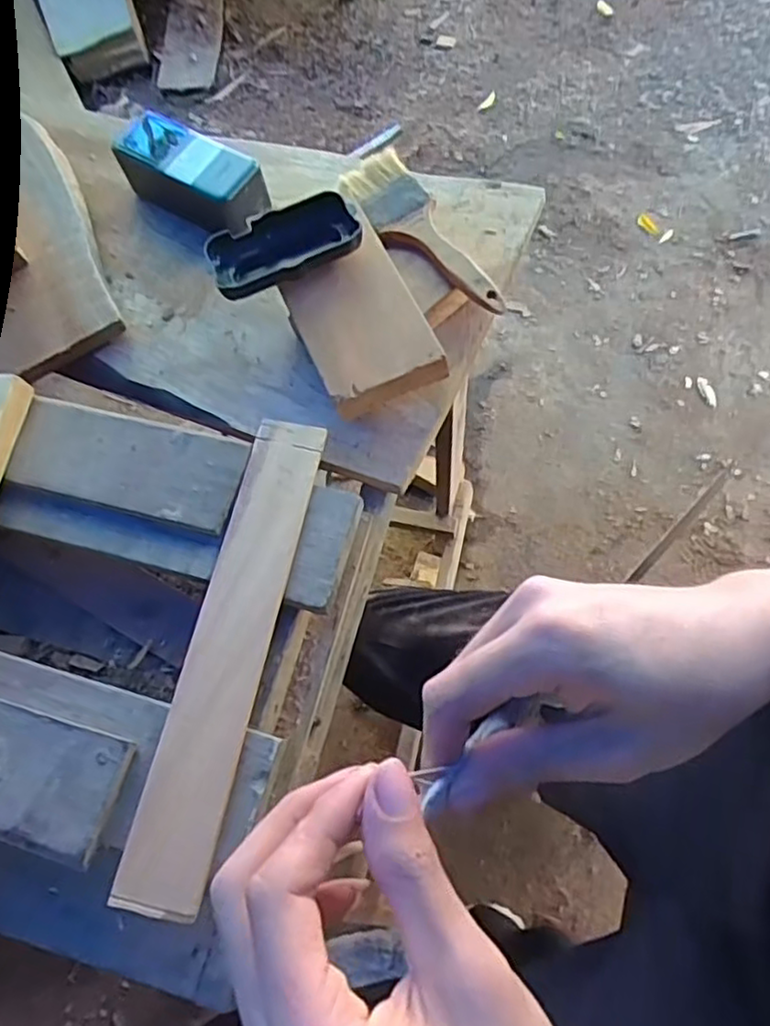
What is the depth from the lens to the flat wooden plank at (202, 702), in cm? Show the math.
Opposite edges: (300, 424), (148, 917)
Actual size across the line of sight ~ 31.1 cm
Apparent size = sqrt((300 - 148)**2 + (917 - 424)**2) = 516 px
Focal length ~ 670 px
Depth = focal length * actual size / apparent size = 670 * 31.1 / 516 = 40.4 cm
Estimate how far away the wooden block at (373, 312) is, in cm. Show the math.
Opposite edges: (351, 206), (446, 377)
Actual size across the line of sight ~ 14.1 cm
Apparent size = sqrt((446 - 351)**2 + (377 - 206)**2) = 196 px
Depth = focal length * actual size / apparent size = 670 * 14.1 / 196 = 48.2 cm
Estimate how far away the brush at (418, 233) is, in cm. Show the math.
Opposite edges: (369, 155), (494, 315)
Actual size across the line of sight ~ 15.7 cm
Apparent size = sqrt((494 - 369)**2 + (315 - 155)**2) = 203 px
Depth = focal length * actual size / apparent size = 670 * 15.7 / 203 = 51.8 cm
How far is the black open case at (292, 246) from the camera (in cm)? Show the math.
Opposite edges: (214, 273), (356, 215)
Actual size across the line of sight ~ 11.1 cm
Apparent size = sqrt((356 - 214)**2 + (273 - 215)**2) = 153 px
Depth = focal length * actual size / apparent size = 670 * 11.1 / 153 = 48.6 cm
